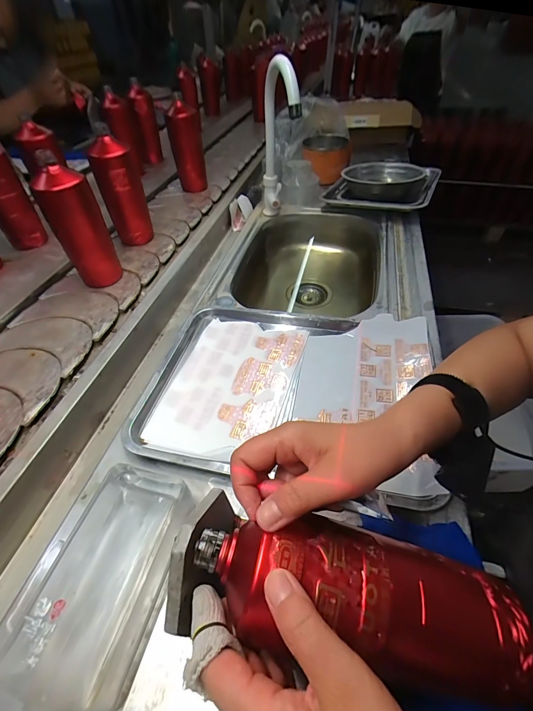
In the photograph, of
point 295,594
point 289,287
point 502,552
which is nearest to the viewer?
point 295,594

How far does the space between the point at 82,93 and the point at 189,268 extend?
4.099 feet

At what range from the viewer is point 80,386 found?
440 millimetres

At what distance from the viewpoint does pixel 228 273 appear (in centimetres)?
67.4

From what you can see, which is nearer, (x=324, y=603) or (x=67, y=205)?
(x=324, y=603)

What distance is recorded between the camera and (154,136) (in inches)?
42.04

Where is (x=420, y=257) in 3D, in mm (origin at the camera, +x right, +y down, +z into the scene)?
(314, -201, 662)

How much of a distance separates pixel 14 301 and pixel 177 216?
0.414 m

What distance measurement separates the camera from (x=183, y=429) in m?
0.421

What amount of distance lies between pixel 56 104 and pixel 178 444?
155.3 centimetres

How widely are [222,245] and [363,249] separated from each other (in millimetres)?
366

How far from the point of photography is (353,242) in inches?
31.99

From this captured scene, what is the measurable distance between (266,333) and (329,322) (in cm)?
10.6

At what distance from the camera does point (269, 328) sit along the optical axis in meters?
0.553

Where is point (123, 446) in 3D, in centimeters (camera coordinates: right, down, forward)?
(-17.7, 11.2, 40.1)

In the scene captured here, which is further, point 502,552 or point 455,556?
point 502,552

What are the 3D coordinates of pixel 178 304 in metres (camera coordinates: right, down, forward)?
(-0.182, -0.105, 0.667)

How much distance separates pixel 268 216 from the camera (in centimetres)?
86.2

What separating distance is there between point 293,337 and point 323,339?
0.163ft

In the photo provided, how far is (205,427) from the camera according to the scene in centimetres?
42.1

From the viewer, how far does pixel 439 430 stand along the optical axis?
256 mm

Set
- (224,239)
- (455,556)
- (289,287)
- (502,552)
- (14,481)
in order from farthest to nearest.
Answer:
(224,239) → (289,287) → (14,481) → (502,552) → (455,556)
